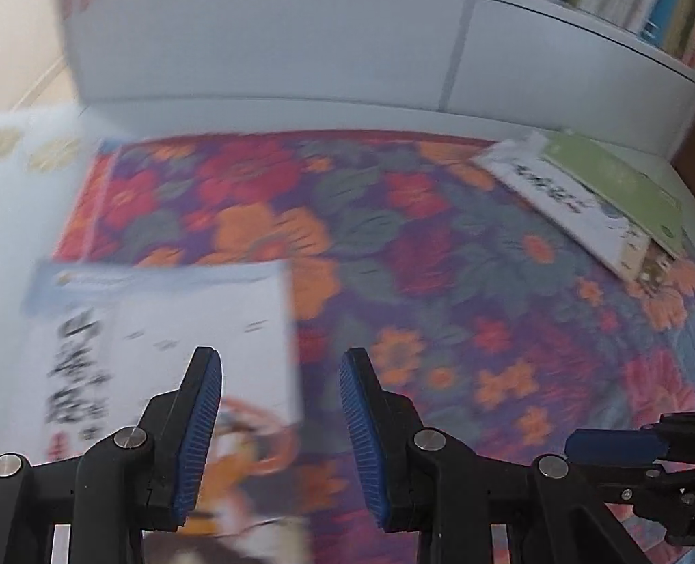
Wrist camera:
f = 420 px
distance camera to the point at column 141, row 397 ... 0.193 metres
distance camera to the point at column 274, row 145 ... 0.416 metres
distance camera to the point at column 406, row 369 ... 0.283 metres
